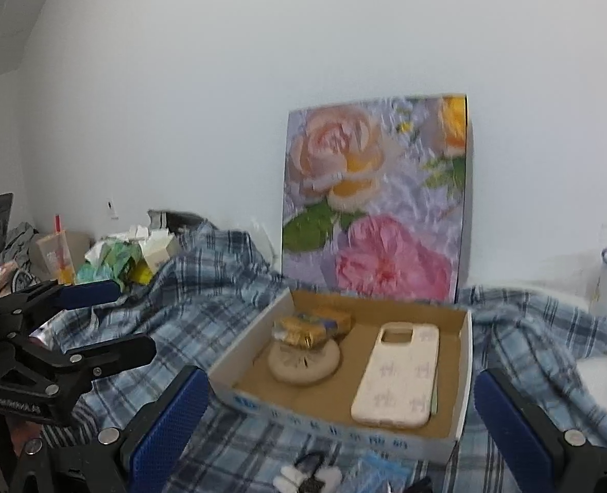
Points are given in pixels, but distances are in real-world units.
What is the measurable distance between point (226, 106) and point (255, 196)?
212 mm

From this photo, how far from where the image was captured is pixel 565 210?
0.364 metres

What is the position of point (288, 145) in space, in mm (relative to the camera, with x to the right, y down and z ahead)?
(-28, -175, 532)

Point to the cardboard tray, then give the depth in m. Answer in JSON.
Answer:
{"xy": [340, 427], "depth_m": 0.221}

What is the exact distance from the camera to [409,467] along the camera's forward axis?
200 millimetres

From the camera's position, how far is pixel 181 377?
3.78 inches

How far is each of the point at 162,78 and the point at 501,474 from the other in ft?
3.189

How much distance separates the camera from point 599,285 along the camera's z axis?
290 millimetres

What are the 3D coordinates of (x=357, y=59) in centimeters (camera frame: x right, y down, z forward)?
(7.9, -31.5, 45.8)

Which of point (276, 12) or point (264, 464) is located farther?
point (276, 12)

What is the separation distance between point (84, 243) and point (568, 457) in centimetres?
159.6

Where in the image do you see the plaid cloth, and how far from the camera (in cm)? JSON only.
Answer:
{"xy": [237, 473], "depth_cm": 21.8}

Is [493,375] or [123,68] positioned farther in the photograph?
[123,68]

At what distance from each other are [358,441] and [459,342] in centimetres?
18.0

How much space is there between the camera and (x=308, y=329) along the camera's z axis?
13.02 inches

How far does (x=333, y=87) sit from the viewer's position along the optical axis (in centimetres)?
49.6

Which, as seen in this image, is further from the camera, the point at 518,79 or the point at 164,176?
the point at 164,176

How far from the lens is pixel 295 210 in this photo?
1.743ft

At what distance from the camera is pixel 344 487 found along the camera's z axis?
171 mm
